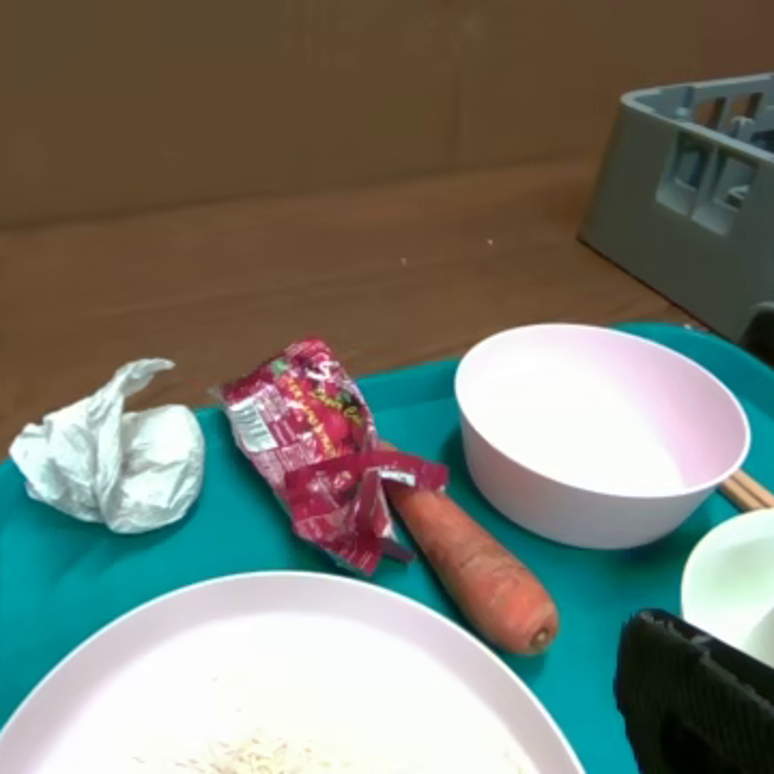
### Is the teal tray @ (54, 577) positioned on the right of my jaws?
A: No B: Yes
A

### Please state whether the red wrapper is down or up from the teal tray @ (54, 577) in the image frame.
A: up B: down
A

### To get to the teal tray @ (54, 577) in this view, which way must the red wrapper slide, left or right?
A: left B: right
A

